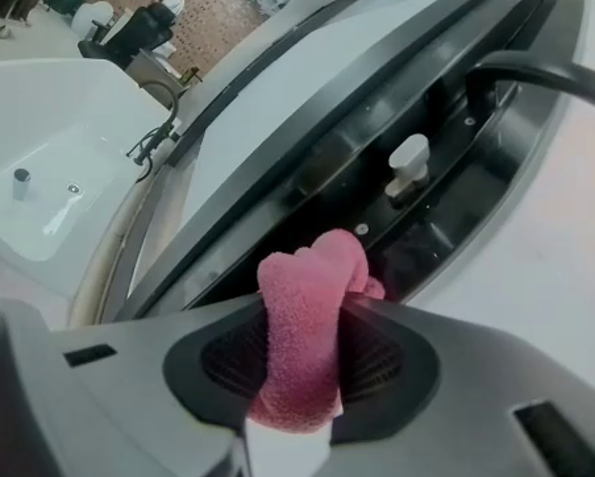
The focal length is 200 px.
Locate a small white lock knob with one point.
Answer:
[408, 156]

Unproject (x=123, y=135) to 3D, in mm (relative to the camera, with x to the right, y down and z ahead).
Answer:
(-1212, -632, 994)

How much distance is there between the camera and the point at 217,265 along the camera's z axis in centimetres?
17.4

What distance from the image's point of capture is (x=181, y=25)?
1.935 m

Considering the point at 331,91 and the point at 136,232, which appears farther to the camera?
the point at 136,232

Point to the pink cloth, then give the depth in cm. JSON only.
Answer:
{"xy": [306, 336], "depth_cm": 9.6}

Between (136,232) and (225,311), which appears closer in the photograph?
(225,311)

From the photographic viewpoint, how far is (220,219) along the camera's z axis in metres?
0.186

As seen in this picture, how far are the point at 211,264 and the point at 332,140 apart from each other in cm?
15.4

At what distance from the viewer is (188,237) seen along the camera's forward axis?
0.698ft

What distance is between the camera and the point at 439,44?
0.349 ft

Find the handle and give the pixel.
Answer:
(566, 86)

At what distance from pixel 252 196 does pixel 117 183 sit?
626 mm

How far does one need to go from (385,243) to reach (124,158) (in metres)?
1.493

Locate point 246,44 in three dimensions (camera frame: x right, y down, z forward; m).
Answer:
(-0.652, -2.292, 1.668)

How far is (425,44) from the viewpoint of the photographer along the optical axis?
11.3 centimetres

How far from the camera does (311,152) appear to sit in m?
0.158

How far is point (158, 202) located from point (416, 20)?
150.5cm

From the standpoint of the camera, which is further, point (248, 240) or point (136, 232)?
point (136, 232)

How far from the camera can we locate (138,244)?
2.898 feet
